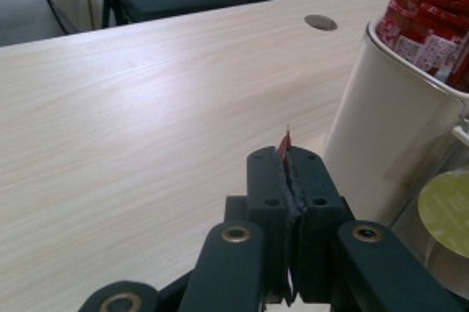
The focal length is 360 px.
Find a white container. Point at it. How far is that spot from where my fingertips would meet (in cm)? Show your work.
Where the fingertips would meet: pixel (277, 178), depth ≈ 11.4 cm
White container: pixel (400, 110), depth ≈ 18.6 cm
Forward = object depth − fingertip depth = 18.6 − 11.4 = 7.2 cm
Right of the fingertips ≈ 7.0 cm
Down from the fingertips ≈ -3.0 cm
Distance = √(forward² + right² + down²) = √(7.2² + 7.0² + (-3.0)²) = 10.5 cm
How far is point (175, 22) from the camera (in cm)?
45.0
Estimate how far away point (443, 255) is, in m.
0.212
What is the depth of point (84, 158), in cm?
27.5
